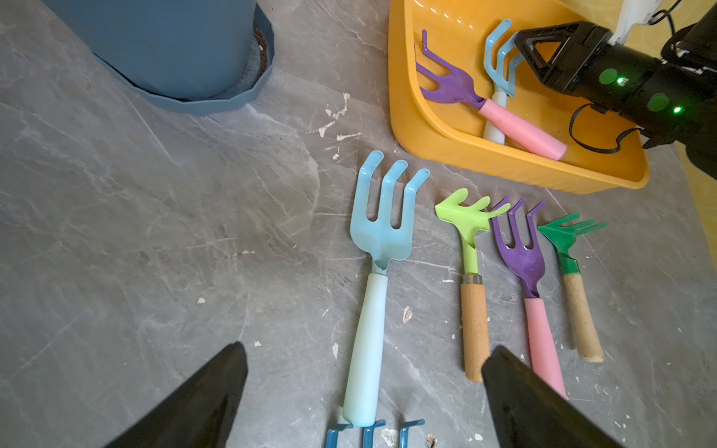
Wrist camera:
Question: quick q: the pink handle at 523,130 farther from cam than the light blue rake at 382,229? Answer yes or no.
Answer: Yes

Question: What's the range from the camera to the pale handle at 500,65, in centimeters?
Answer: About 33.3 centimeters from the camera.

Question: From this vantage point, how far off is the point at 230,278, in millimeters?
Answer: I'd estimate 190 millimeters.

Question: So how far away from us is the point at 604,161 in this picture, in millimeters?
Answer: The point at 604,161 sits about 347 millimeters away.

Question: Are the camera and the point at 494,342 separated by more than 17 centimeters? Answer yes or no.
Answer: Yes

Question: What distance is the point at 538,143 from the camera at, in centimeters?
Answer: Roughly 28.0 centimeters from the viewpoint.

